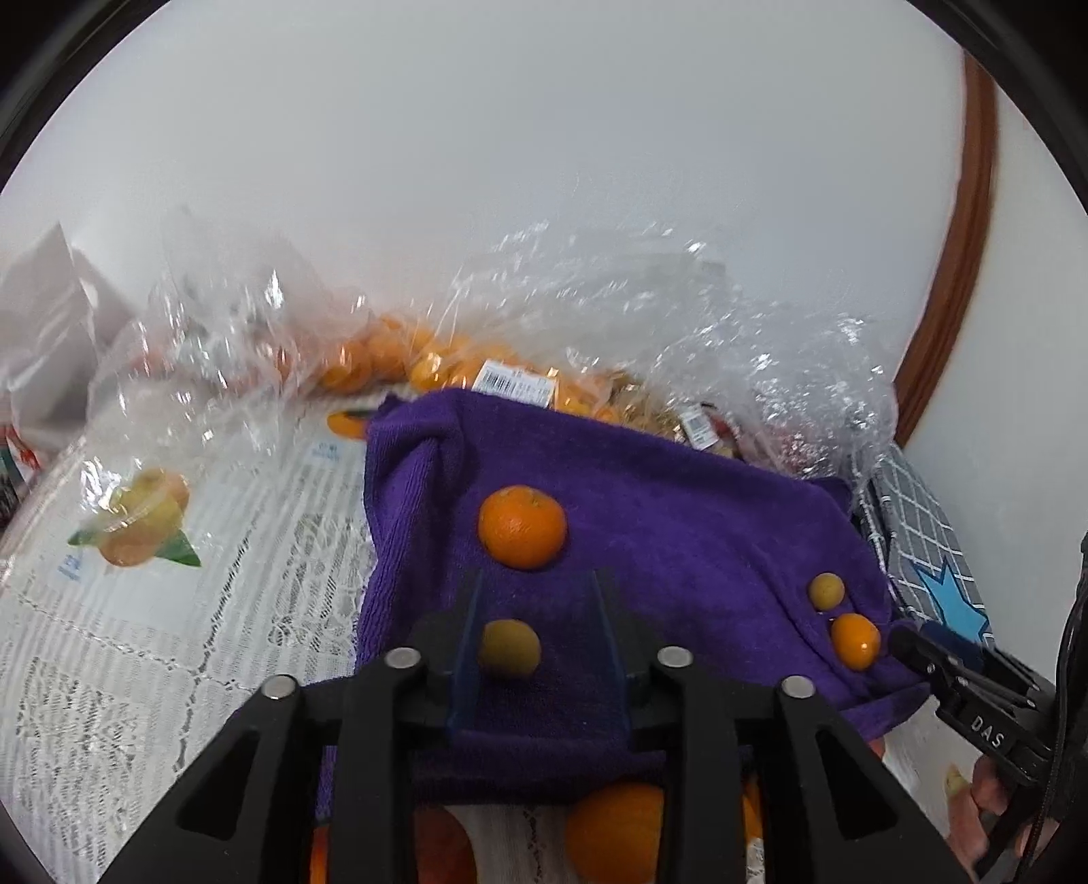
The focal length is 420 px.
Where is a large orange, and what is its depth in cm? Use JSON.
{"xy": [522, 525], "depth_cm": 18.4}
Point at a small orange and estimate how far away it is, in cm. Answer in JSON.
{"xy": [855, 641], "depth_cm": 18.3}
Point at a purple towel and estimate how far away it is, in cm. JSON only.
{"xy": [681, 531], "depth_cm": 25.9}
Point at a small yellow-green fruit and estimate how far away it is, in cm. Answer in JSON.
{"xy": [508, 648], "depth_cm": 14.1}
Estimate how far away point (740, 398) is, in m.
0.350
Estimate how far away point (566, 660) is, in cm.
16.3
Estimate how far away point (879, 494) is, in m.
0.316
